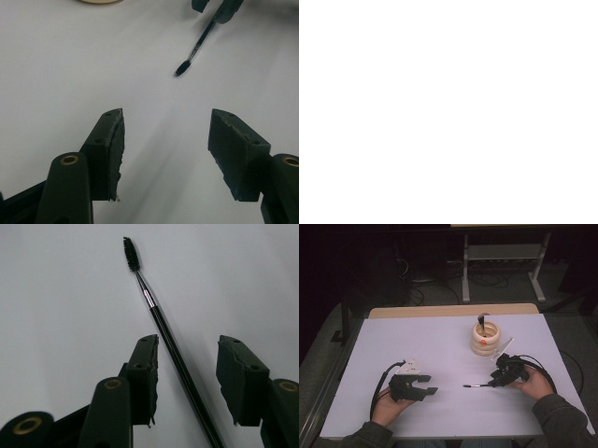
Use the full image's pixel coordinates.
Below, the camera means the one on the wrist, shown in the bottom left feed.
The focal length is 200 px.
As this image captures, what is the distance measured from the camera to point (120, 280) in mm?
143

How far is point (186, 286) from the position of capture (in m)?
0.132

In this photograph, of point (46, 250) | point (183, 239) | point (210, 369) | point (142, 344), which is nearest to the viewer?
point (142, 344)

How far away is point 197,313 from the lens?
0.126 meters

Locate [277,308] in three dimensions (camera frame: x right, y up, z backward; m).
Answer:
(0.078, 0.017, -0.116)

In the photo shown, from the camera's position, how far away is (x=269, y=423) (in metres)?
0.064

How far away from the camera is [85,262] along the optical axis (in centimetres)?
15.2

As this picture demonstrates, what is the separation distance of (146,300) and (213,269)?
0.160 feet

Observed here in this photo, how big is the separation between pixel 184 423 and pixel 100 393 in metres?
0.071

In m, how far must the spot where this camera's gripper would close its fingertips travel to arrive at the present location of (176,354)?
0.011

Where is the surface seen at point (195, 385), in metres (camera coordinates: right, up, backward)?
(0.028, -0.030, -0.118)

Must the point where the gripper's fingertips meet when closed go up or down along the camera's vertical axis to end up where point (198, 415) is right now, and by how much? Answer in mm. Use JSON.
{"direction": "down", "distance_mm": 37}

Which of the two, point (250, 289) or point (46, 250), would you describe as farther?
point (46, 250)

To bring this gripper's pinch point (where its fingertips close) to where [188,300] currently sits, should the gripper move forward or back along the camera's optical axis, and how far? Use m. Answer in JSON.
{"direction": "forward", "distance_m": 0.018}

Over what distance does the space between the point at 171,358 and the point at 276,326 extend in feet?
0.218

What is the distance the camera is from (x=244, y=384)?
0.220ft

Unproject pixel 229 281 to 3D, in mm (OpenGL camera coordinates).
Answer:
(51, 35, -126)

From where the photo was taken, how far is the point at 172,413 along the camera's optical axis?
118 millimetres

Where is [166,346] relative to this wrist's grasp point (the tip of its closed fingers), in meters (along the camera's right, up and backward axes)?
(-0.008, 0.002, -0.014)

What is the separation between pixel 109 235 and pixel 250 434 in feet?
0.525

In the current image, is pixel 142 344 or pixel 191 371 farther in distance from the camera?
pixel 191 371

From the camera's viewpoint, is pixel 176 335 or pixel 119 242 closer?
pixel 176 335

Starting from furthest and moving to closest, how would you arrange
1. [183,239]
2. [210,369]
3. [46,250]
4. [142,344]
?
[46,250] > [183,239] > [210,369] > [142,344]

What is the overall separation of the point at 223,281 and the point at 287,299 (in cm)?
4.0

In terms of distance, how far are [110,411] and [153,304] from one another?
0.087m

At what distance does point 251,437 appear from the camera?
105mm

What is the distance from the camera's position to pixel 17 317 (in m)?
0.154
